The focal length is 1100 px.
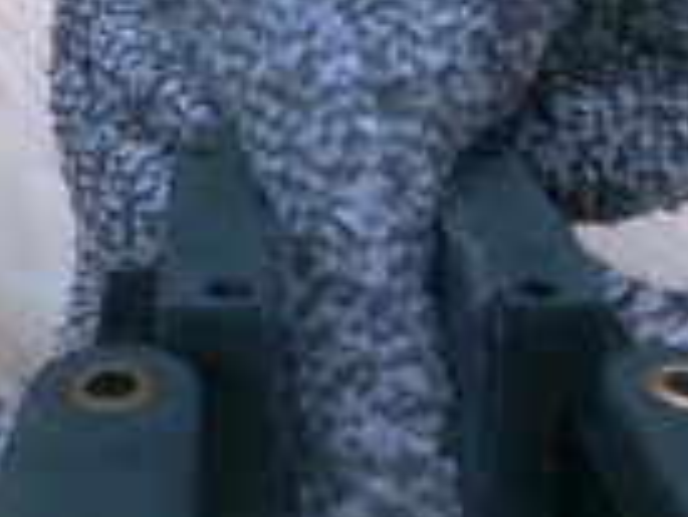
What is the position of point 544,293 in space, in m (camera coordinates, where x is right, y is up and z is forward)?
(0.014, -0.002, 0.078)

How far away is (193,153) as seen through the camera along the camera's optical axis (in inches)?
3.82

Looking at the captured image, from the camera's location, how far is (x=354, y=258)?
0.285ft

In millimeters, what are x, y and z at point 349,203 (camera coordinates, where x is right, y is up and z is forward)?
(0, 5, 87)

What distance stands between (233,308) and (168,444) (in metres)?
0.013

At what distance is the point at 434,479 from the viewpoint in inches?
3.32

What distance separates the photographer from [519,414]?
78 mm

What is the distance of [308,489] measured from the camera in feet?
0.278

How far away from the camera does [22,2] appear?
286 mm

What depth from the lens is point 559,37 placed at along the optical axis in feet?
0.310

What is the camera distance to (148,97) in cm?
11.0

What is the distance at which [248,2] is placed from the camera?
94 mm

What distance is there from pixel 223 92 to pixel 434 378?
0.032 m

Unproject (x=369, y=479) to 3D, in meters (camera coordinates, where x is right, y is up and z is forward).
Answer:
(0.002, -0.016, 0.084)

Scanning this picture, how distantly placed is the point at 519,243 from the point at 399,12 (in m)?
0.021
